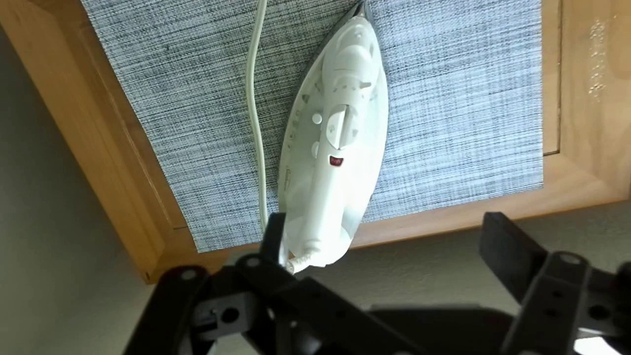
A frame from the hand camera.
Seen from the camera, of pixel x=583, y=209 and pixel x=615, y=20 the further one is pixel x=583, y=209.
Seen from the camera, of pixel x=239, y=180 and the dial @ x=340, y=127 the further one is pixel x=239, y=180.
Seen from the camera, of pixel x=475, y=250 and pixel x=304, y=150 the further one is pixel x=475, y=250.
